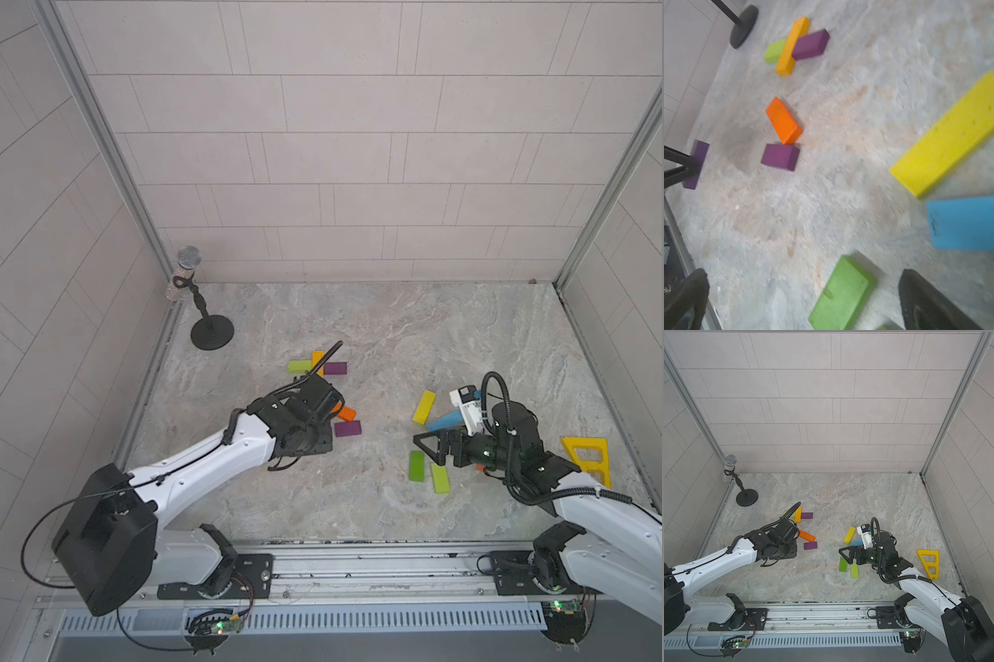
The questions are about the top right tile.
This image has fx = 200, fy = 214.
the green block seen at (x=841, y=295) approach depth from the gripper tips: 35 millimeters
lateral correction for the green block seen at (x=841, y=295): Right
